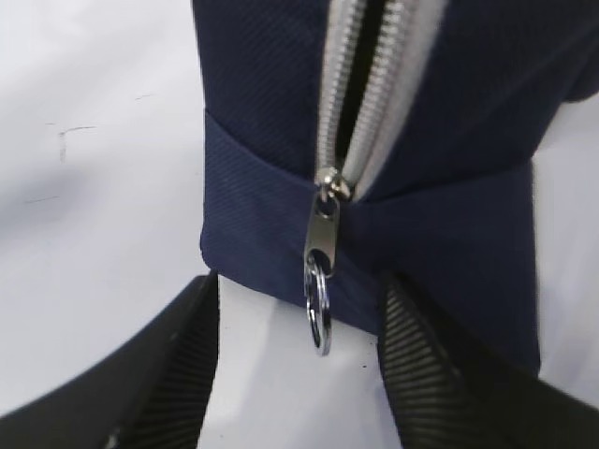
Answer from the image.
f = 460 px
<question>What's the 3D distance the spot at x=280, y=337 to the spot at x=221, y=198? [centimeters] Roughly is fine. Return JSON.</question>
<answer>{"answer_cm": 7}</answer>
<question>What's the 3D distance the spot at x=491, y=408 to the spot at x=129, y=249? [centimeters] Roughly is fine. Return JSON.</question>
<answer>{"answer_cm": 19}</answer>
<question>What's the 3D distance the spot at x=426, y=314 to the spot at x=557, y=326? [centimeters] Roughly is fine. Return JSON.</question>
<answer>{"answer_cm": 12}</answer>
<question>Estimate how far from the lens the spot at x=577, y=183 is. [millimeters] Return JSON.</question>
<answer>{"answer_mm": 248}</answer>
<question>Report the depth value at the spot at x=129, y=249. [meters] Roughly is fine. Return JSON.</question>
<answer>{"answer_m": 0.22}</answer>
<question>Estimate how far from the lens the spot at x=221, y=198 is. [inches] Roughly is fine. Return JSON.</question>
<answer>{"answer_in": 6}</answer>
